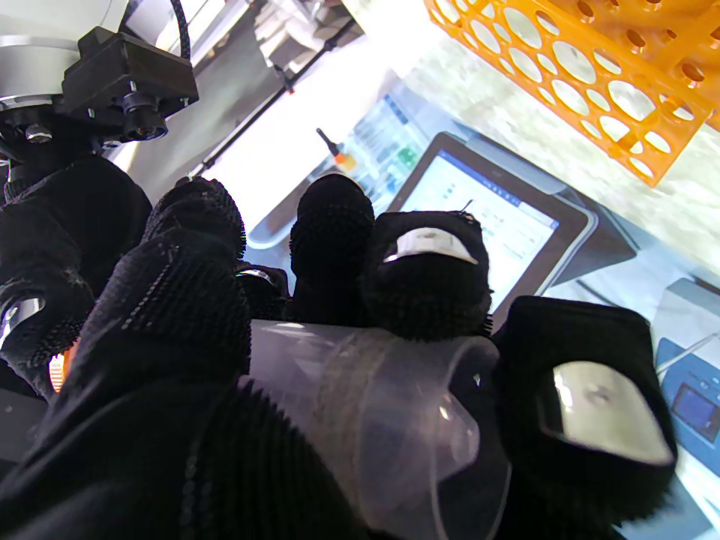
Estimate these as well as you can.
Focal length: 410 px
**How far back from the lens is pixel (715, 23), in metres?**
0.187

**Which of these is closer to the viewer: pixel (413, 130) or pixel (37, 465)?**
pixel (37, 465)

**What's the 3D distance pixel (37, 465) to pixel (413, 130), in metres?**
1.022

